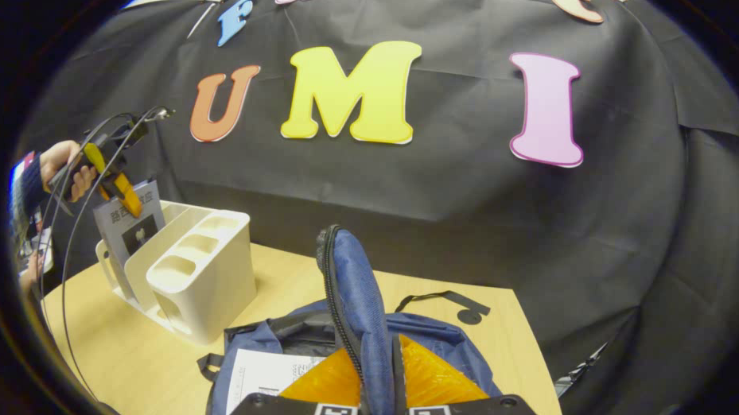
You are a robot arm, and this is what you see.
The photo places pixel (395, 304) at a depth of 51.2 cm.
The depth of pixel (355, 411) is 5.6 cm.
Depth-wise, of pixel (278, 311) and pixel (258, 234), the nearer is pixel (278, 311).
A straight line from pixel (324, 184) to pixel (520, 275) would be 54.3 cm long.
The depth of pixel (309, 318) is 37.2 cm.
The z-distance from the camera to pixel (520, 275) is 53.4 cm.
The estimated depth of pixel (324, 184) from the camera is 64.4 cm.
